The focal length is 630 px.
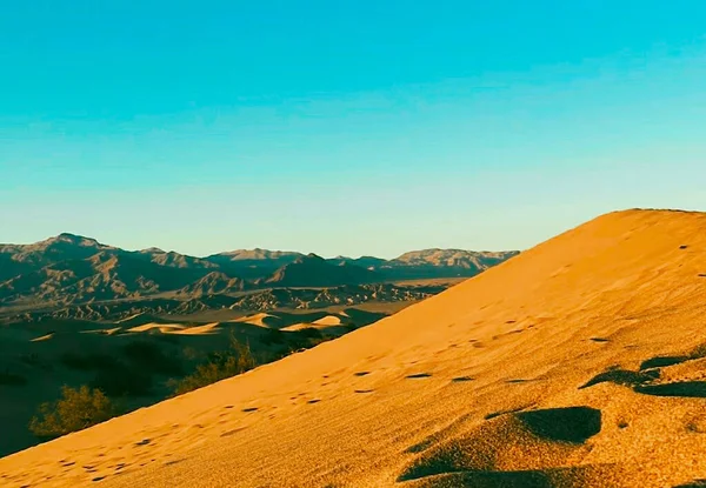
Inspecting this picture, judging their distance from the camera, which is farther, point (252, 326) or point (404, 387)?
point (252, 326)

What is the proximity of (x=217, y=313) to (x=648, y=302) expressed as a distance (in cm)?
7330

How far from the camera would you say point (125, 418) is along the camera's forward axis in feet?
40.4

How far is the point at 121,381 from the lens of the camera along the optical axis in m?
26.3

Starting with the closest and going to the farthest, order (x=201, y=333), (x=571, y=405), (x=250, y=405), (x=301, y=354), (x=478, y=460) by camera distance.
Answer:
(x=478, y=460)
(x=571, y=405)
(x=250, y=405)
(x=301, y=354)
(x=201, y=333)

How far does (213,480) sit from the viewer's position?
5.09m

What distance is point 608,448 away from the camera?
3.38 meters

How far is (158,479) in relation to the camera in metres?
5.86

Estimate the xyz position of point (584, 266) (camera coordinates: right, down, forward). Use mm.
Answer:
(4714, 456, 12914)

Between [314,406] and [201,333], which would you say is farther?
[201,333]

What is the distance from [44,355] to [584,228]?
1018 inches

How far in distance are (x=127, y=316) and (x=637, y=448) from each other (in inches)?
3094

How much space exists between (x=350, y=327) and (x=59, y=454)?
30.7 meters

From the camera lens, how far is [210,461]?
19.9 ft

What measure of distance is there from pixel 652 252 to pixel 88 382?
23.4 m

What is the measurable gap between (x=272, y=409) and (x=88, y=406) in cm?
1153

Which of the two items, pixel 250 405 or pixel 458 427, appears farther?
pixel 250 405

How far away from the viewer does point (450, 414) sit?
5020mm

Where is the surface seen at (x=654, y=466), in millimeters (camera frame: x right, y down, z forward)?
(1411, 1040, 2961)

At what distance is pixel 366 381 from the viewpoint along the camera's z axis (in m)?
8.68

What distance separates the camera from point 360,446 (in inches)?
189

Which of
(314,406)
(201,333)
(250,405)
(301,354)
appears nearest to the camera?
(314,406)

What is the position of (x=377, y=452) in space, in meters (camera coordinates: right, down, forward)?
(0.17, 1.46, 4.43)
